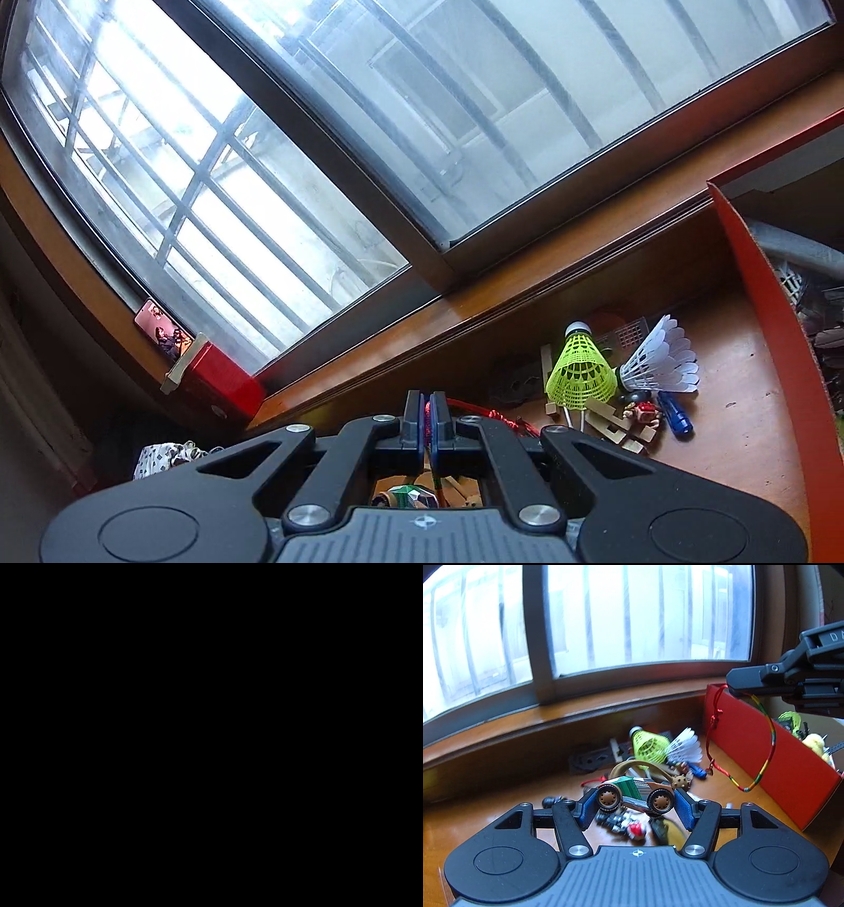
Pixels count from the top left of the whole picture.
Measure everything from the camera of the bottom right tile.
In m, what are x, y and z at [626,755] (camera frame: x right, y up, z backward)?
(-0.021, -0.018, -0.358)

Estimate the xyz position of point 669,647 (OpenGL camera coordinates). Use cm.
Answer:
(10.4, 32.4, -59.6)

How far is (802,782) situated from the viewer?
8.17 inches

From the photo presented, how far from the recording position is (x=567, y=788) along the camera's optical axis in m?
0.315

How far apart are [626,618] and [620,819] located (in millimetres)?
528

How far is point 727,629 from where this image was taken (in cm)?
62.7

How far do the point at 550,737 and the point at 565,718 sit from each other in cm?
4.4

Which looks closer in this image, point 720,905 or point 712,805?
point 720,905

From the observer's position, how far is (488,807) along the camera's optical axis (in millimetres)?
267

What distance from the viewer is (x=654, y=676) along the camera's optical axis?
469mm

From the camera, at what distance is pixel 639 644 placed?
55.2 centimetres

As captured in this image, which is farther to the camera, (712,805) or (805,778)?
(805,778)

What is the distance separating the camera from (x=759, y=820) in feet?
0.256

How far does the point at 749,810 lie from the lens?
0.083 meters

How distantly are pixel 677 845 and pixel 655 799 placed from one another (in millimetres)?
140

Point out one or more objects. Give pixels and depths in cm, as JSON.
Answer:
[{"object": "white feather shuttlecock", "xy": [686, 746], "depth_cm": 33.8}, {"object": "yellow shuttlecock", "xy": [649, 746], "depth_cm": 33.3}, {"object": "toy car", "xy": [634, 793], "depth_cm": 13.6}, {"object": "red box", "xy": [791, 765], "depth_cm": 22.8}, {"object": "wooden desk", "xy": [502, 805], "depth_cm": 27.5}]

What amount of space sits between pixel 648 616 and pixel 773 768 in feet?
1.749

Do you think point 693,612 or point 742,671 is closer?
point 742,671
